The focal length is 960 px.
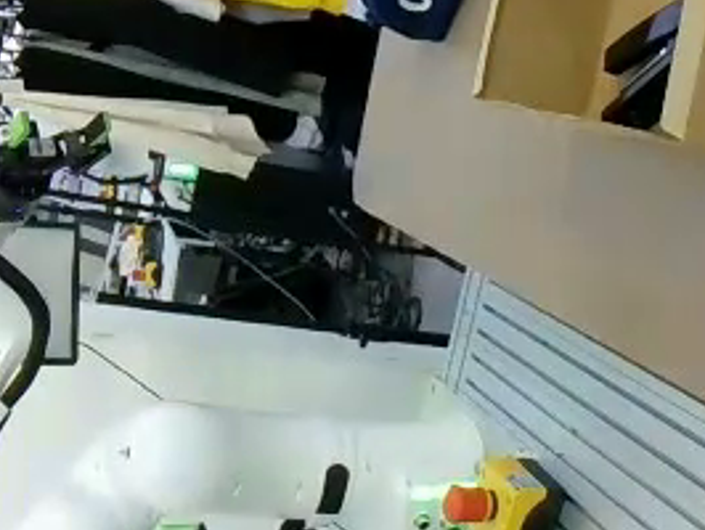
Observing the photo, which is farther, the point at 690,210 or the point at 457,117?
the point at 457,117

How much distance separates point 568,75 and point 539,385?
37.7cm

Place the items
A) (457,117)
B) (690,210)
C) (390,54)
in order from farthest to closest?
(390,54)
(457,117)
(690,210)

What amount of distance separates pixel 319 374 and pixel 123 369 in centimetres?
27.0

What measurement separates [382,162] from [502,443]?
0.33 metres

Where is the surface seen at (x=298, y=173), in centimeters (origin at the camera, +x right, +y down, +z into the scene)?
(-16.1, -26.6, 279.6)

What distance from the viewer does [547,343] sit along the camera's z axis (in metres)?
0.93

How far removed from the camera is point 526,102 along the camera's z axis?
25.90 inches

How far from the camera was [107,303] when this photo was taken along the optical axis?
48.25 inches

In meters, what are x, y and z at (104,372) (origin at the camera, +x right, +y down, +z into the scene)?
(-0.319, 0.136, 1.200)

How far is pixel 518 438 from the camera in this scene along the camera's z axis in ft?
3.15

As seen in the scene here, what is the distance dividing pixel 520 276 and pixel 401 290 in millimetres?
2550

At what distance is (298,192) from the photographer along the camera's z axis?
111.68 inches

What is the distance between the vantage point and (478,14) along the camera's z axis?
86.3 centimetres

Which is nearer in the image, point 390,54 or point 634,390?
point 634,390

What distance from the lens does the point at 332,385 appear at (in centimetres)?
131.5

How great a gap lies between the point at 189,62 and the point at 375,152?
1.07 metres

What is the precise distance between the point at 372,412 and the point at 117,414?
0.35 metres

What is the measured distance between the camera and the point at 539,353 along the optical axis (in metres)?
0.94

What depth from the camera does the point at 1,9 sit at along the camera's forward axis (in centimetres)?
196.7

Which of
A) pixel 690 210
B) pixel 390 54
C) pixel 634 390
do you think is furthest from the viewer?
pixel 390 54

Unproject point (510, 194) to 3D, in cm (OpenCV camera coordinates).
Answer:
(12.7, -5.7, 76.7)
